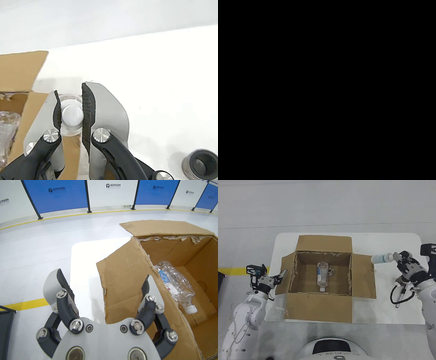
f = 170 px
- Let me know the depth of the spot at column 7, row 40. Measure in cm. No need to be exact.
- roughly 177 centimetres
- The spot at column 174, row 120: less than 57 centimetres from camera? Answer yes or no.
- yes
- What's the range from the camera to the spot at column 177, row 49, in cm? No need to be exact.
- roughly 48 centimetres
- What's the z-distance of the spot at column 193, row 51 from the camera, in cm? No need to be exact.
- roughly 47 centimetres
- Distance of the spot at column 95, row 44 from the lens, in cm? No need to be exact.
- roughly 56 centimetres
